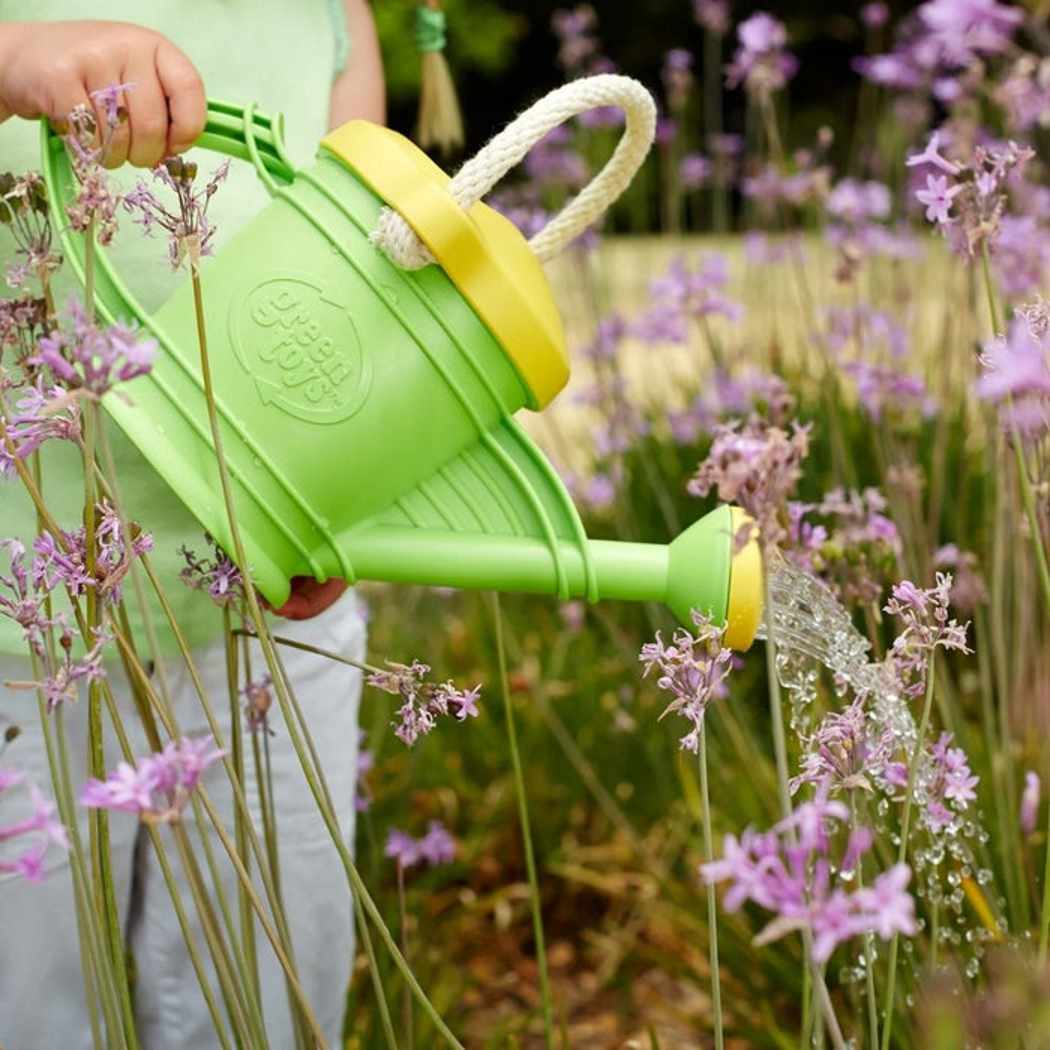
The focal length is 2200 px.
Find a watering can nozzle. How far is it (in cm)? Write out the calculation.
Position in the image: (584, 566)
Endpoints: (338, 545), (761, 581)
Apparent span = √((761 - 338)² + (581 - 545)²) = 425 px
True span ≈ 14.4 cm
Distance from the camera = focal length · true span / apparent span = 2200 · 14.4 / 425 = 74.5 cm
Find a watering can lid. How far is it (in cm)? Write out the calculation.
Position in the image: (465, 252)
Endpoints: (354, 120), (567, 378)
Apparent span = √((567 - 354)² + (378 - 120)²) = 335 px
True span ≈ 11.2 cm
Distance from the camera = focal length · true span / apparent span = 2200 · 11.2 / 335 = 73.6 cm
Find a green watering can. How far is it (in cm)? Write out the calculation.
Position in the image: (398, 375)
Endpoints: (50, 141), (752, 639)
Apparent span = √((752 - 50)² + (639 - 141)²) = 861 px
True span ≈ 29.2 cm
Distance from the camera = focal length · true span / apparent span = 2200 · 29.2 / 861 = 74.6 cm
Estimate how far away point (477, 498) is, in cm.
77.5
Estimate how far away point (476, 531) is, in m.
0.77
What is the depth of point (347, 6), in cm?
98.3
